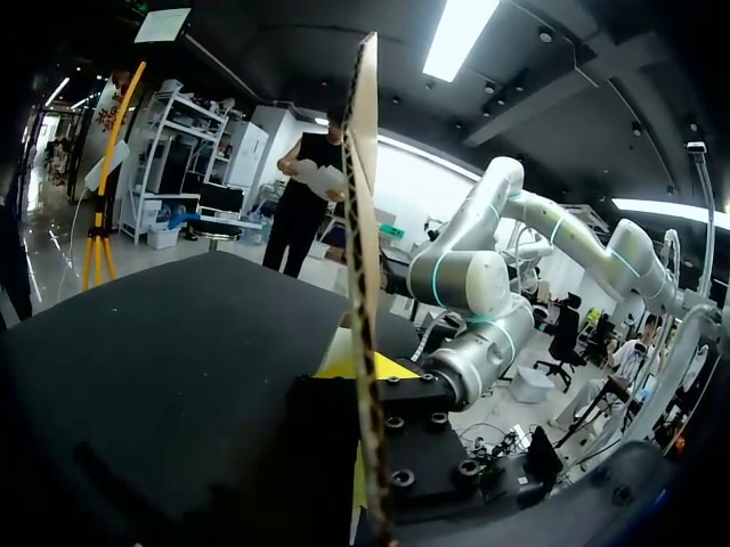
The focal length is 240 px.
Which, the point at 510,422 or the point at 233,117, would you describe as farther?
the point at 233,117

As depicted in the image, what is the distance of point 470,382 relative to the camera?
10.24 inches

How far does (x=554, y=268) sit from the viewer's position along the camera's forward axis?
4.524 m

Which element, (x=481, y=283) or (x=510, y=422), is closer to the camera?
(x=481, y=283)

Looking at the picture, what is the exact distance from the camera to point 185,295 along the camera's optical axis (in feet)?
1.266

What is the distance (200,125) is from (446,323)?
12.741ft

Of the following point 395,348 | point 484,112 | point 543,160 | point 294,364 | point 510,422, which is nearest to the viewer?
point 294,364

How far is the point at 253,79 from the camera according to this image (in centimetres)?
296.1

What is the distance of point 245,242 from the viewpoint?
3.432m

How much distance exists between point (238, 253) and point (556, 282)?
652.9 cm

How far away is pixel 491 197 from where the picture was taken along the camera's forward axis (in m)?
0.442

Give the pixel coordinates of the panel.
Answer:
(362, 205)

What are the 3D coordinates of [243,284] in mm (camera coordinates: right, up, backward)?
(-308, -42, -547)

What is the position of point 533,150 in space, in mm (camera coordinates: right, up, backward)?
(3089, 2172, -3304)

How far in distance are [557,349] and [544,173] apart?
12.419 ft

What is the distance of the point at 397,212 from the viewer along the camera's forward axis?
15.493 feet

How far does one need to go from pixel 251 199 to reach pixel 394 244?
2.887m

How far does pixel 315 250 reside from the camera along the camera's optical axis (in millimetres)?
4026
